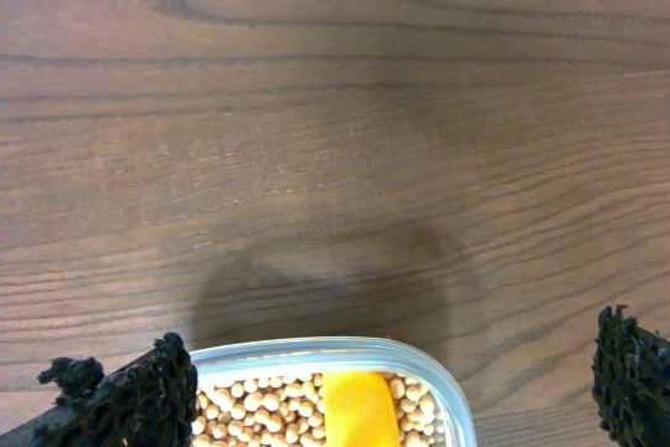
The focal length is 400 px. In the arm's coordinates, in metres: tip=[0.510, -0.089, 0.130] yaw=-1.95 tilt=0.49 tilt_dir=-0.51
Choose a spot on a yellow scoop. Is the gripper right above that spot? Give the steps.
Yellow scoop: pixel (359, 405)
Where the gripper would land: (366, 295)
Gap right in the picture ≈ -0.005 m
Gap up in the picture ≈ -0.037 m
Picture right, in the arm's axes = (cos(yaw), sin(yaw)) = (cos(-1.95), sin(-1.95)) = (-0.370, -0.929)
Picture up, in the arm's axes = (-sin(yaw), cos(yaw)) = (0.929, -0.370)
Move = gap right × picture right + gap up × picture up = -0.005 × (-0.370, -0.929) + (-0.037) × (0.929, -0.370) = (-0.033, 0.018) m
Target = tip + move = (0.510, -0.089) + (-0.033, 0.018) = (0.477, -0.071) m
Distance to move = √((-0.033)² + 0.018²) = 0.038 m
Lined up (within 0.02 m)? 0.038 ≥ 0.02, so no
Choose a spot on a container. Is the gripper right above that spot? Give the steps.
Container: pixel (320, 354)
Where the gripper would land: (366, 295)
Gap right in the picture ≈ -0.020 m
Gap up in the picture ≈ -0.014 m
Picture right, in the arm's axes = (cos(yaw), sin(yaw)) = (cos(-1.95), sin(-1.95)) = (-0.370, -0.929)
Picture up, in the arm's axes = (-sin(yaw), cos(yaw)) = (0.929, -0.370)
Move = gap right × picture right + gap up × picture up = -0.020 × (-0.370, -0.929) + (-0.014) × (0.929, -0.370) = (-0.006, 0.024) m
Target = tip + move = (0.510, -0.089) + (-0.006, 0.024) = (0.504, -0.065) m
Distance to move = √((-0.006)² + 0.024²) = 0.025 m
Lined up (within 0.02 m)? 0.025 ≥ 0.02, so no
